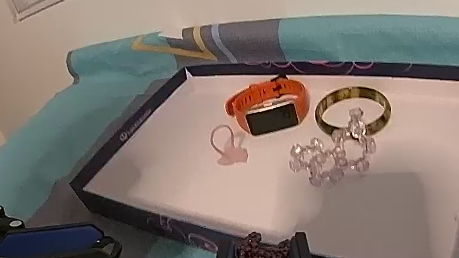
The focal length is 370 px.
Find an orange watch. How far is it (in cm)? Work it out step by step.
Location: (272, 105)
Edge pixels: (234, 117), (307, 94)
Size in pixels = sqrt((307 - 234)^2 + (117 - 94)^2) = 77 px
True size: about 6.4 cm
Depth = focal length * true size / size in pixels = 370 * 6.4 / 77 = 30.8 cm
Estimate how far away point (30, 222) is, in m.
0.312
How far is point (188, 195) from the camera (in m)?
0.279
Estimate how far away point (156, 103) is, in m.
0.367
